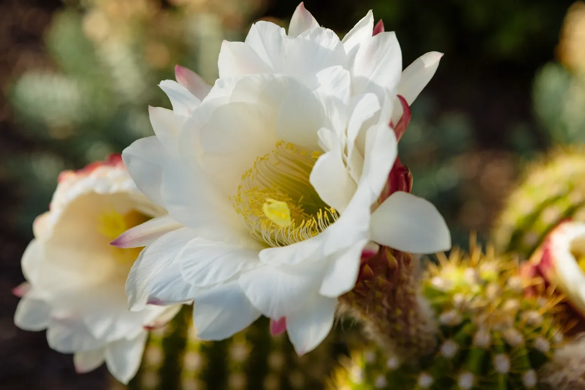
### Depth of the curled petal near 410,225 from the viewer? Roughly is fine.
It's 39 cm away.

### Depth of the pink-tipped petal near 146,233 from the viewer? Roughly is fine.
It's 44 cm away.

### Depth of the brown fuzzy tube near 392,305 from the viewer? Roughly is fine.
It's 47 cm away.

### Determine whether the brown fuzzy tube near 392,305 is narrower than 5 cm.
yes

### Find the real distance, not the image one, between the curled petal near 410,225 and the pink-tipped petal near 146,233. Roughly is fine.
That's roughly 14 cm.

